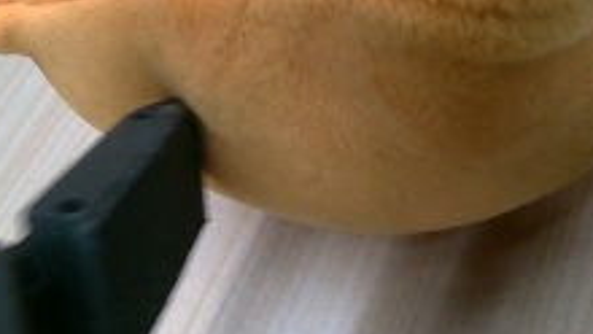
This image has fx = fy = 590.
How far does the camera sit from pixel (206, 262)? Tell me briefly.
15.0 cm, roughly.
Quick one: pixel (548, 292) nearer the lens than pixel (475, 122)?
No
Tell me the distance from the viewpoint to pixel (297, 138). Tell me briefly.
Looks like 8.1 cm.
How far from the camera would you say pixel (427, 122) is? Tell me briefly.
Somewhere near 7.0 cm.
What is the distance between pixel (548, 292) and pixel (475, 122), measured point to point? Answer in a sentence.
My estimate is 5.4 cm.
As seen in the photo, which lies farther from the camera: pixel (354, 200) or pixel (332, 329)? Tell me briefly.
Pixel (332, 329), I'd say.
